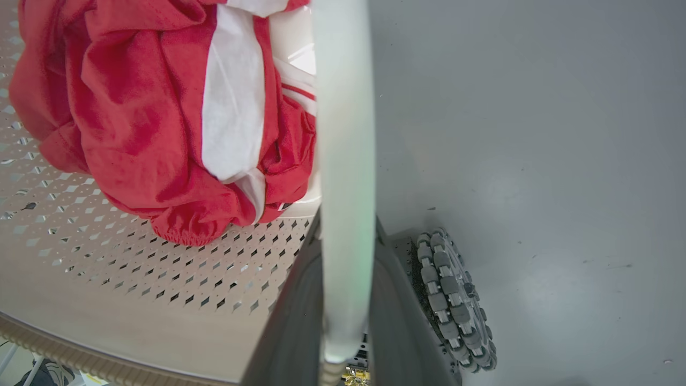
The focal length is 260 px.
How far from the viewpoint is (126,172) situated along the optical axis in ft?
0.655

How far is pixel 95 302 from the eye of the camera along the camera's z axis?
18.1 centimetres

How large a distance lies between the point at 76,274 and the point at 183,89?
16.7 centimetres

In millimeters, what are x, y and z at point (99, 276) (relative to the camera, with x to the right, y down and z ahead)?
(-189, 66, 198)

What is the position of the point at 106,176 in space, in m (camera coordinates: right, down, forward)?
(-0.185, -0.012, 0.202)

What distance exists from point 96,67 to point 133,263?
148mm

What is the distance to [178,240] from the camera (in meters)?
0.220

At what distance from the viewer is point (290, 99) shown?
8.26 inches

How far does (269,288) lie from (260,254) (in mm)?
34

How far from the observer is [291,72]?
0.203m

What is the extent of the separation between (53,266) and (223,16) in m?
0.233

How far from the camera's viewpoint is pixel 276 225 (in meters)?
0.235

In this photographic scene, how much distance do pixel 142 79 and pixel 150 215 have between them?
10.9cm

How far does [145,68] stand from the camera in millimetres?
181

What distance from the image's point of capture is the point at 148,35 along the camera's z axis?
0.585ft

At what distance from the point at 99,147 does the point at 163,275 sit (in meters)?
0.109

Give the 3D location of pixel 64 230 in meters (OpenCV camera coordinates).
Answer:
(-0.241, 0.033, 0.219)

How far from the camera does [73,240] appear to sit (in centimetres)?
21.5
